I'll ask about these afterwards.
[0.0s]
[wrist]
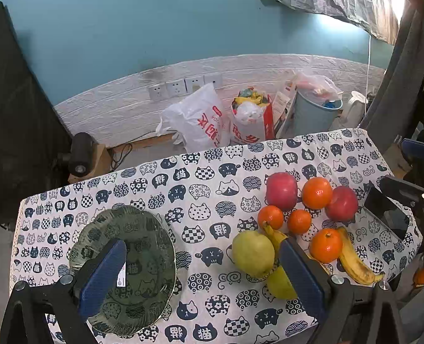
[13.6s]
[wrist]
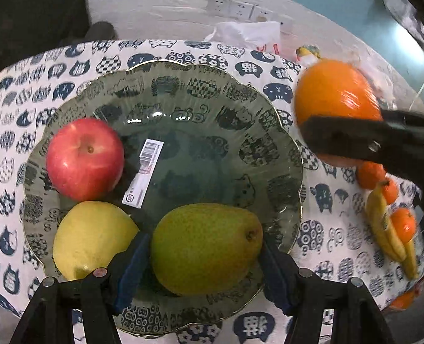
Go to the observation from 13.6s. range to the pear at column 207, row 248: 9 cm
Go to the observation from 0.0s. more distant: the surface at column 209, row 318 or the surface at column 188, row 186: The surface at column 188, row 186
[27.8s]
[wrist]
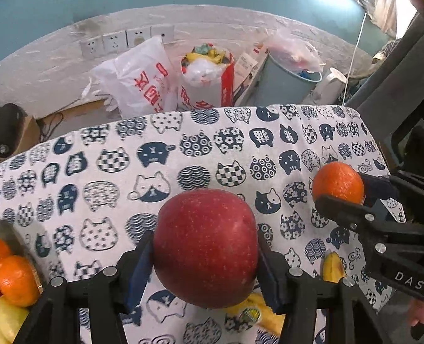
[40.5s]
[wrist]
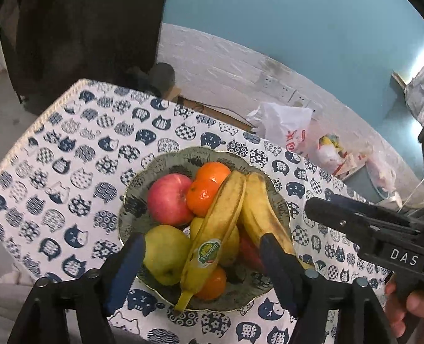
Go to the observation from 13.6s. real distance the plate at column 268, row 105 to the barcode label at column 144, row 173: 14 cm
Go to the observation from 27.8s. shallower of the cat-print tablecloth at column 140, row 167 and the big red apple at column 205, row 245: The big red apple
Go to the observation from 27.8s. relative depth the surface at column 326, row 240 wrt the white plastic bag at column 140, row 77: -29 cm
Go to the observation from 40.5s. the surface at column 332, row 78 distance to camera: 64 cm
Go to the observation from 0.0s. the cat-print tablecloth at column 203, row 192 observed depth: 38 cm
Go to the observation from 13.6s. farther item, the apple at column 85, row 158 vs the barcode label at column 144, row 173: The barcode label
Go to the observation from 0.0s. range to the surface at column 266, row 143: 44 cm
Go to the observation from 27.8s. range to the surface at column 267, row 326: 14 cm
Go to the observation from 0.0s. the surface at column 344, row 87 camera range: 89 cm
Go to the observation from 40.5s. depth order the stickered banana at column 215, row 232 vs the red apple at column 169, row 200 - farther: The red apple
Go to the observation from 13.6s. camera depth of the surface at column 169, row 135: 20 cm
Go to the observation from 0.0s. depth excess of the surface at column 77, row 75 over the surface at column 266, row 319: 39 cm
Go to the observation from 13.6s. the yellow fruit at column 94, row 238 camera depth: 10 cm
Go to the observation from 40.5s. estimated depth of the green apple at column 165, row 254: 19 cm
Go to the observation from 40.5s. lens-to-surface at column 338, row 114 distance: 75 cm
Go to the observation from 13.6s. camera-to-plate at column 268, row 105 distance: 17 cm
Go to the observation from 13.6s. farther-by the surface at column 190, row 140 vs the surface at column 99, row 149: 7 cm
